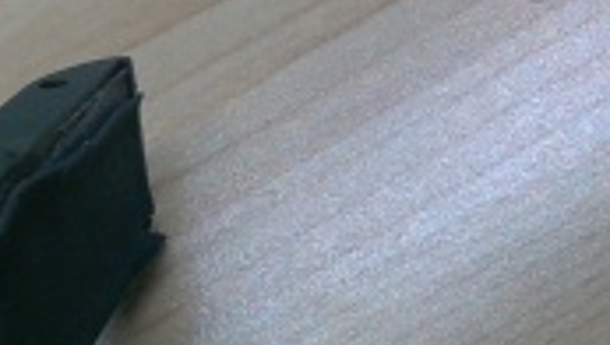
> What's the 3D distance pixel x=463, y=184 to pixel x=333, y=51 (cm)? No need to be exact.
3 cm
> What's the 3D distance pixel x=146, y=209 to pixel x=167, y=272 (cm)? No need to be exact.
1 cm
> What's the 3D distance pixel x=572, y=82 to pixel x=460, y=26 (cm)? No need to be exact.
2 cm
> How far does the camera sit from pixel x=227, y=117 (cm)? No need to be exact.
11 cm
